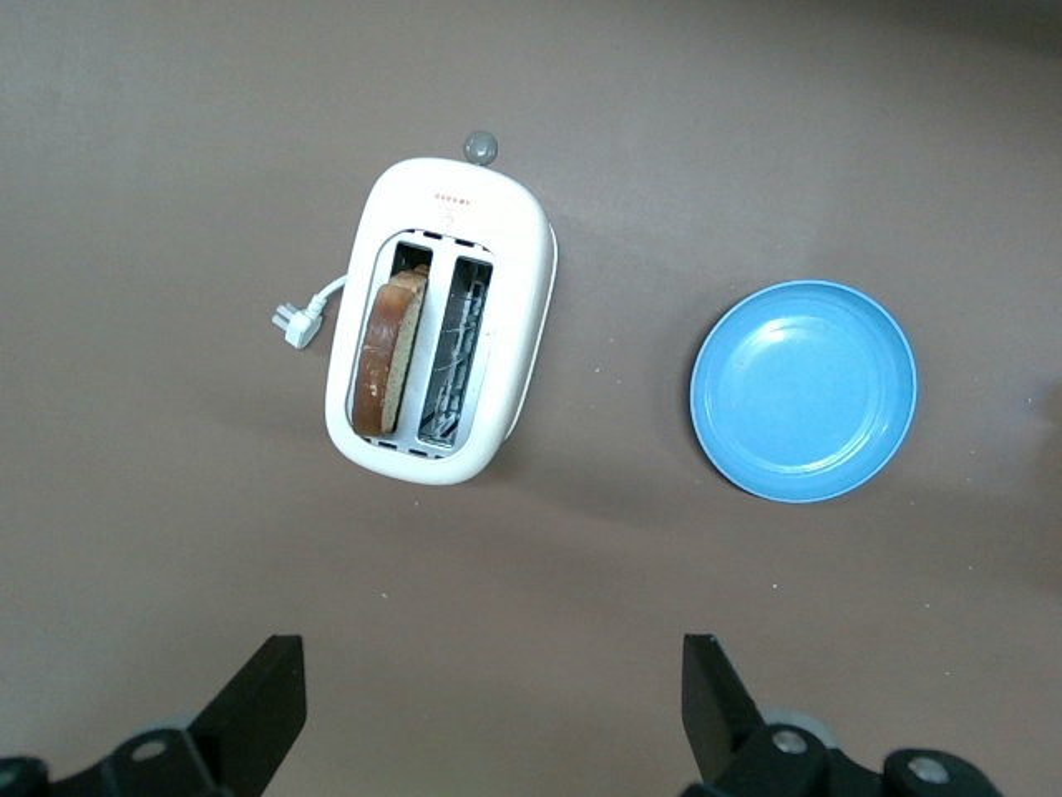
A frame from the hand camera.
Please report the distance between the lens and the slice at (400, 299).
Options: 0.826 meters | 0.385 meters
0.385 meters

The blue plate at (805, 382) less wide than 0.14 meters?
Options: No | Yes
No

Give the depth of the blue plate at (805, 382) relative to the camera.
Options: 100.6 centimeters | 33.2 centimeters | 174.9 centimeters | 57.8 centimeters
57.8 centimeters

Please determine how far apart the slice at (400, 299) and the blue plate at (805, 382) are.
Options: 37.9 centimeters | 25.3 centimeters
37.9 centimeters

